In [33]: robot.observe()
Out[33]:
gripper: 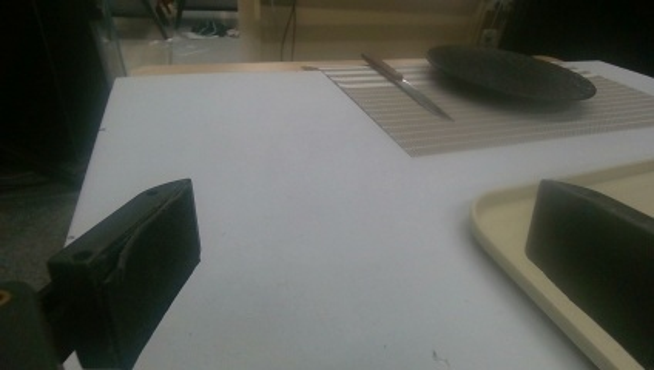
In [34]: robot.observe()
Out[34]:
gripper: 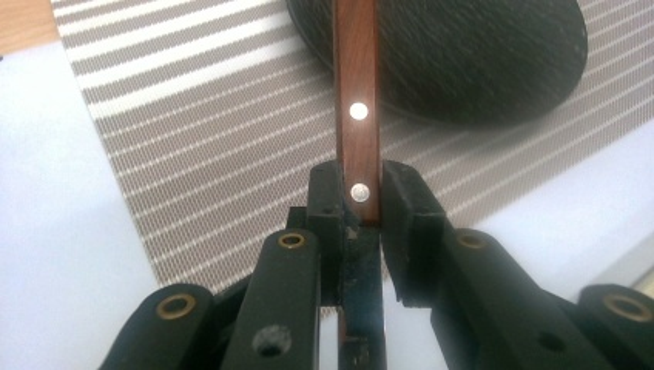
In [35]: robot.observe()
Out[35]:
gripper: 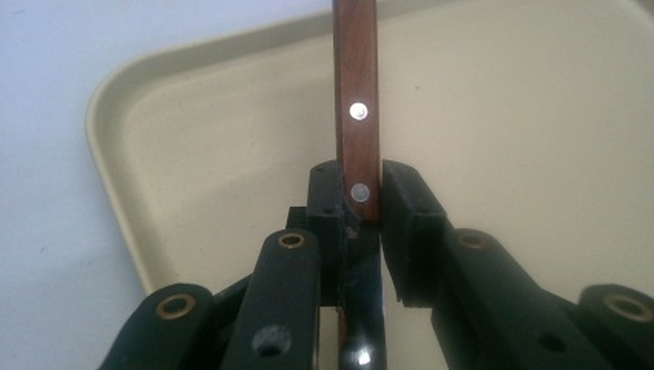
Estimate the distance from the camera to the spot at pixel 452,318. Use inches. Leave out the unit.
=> 3
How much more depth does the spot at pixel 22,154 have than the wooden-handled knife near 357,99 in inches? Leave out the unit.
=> 1
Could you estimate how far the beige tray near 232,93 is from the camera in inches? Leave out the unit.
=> 6
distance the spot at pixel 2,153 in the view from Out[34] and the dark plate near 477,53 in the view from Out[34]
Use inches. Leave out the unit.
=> 11
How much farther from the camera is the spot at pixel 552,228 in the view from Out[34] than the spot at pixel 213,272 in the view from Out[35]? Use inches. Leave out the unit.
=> 3
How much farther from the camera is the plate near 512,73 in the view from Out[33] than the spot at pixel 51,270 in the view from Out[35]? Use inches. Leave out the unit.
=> 14
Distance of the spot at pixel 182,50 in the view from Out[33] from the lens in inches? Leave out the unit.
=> 106
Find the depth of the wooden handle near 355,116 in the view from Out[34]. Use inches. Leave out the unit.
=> 4
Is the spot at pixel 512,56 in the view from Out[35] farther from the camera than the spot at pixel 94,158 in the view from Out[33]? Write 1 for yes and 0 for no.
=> 0
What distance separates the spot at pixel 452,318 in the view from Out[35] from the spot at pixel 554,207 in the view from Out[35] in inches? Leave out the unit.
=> 5
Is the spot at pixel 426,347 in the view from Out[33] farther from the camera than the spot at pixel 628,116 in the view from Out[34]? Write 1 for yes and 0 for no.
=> 0
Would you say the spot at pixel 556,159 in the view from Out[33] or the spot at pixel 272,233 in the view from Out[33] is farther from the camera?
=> spot at pixel 556,159 in the view from Out[33]
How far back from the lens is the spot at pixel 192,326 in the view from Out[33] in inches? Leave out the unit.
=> 6
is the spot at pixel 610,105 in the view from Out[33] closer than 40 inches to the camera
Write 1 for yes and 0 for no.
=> 1
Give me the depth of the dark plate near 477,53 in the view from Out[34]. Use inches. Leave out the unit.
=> 9
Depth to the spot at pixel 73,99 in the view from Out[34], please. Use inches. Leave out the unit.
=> 7
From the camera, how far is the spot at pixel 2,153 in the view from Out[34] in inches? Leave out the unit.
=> 7
